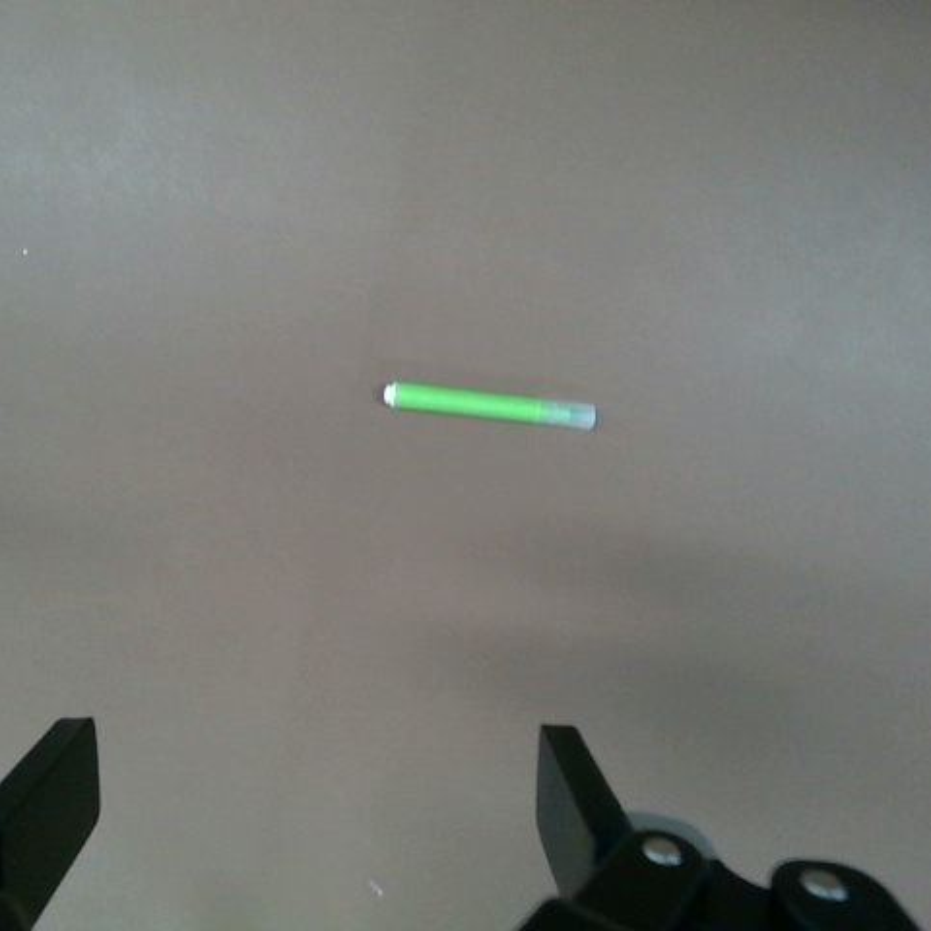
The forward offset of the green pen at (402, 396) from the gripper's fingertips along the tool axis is 32 cm.
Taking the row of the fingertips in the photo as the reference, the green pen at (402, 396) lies above it.
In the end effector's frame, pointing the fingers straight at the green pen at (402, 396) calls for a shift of 3 cm right and 7 cm up.
